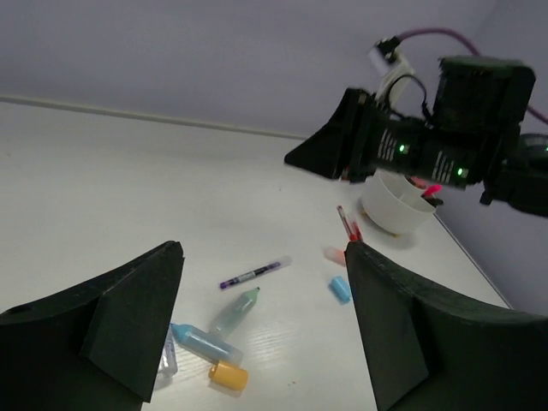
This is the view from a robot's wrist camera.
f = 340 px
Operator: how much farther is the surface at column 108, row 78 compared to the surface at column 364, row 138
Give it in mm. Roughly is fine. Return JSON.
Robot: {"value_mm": 299}
